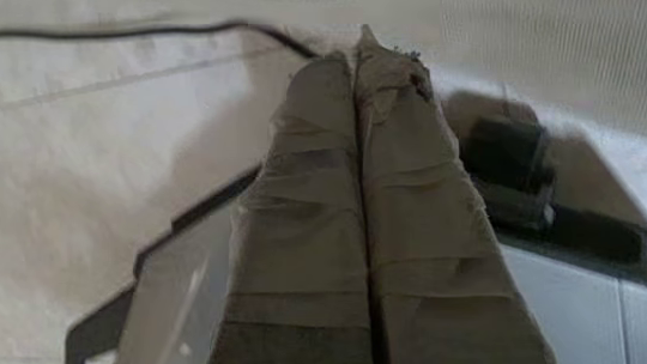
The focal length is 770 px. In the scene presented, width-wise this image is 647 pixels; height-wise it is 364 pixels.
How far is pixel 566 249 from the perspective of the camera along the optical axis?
0.438 m

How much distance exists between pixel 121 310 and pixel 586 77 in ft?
1.732

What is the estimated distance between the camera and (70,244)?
95.2 cm

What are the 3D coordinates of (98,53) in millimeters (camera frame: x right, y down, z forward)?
(-249, -142, 829)

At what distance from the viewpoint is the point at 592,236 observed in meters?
0.454

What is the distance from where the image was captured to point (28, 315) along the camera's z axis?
1.025m

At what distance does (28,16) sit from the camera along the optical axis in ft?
2.780

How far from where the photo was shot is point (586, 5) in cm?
13.9

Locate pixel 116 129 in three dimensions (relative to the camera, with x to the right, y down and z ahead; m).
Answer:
(-0.235, -0.059, 0.858)

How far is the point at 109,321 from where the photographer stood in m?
0.625

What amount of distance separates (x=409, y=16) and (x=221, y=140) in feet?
2.189

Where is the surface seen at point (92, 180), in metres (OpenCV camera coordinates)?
(-0.273, -0.003, 0.899)

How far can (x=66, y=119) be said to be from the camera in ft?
2.884

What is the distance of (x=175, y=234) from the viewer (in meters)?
0.563
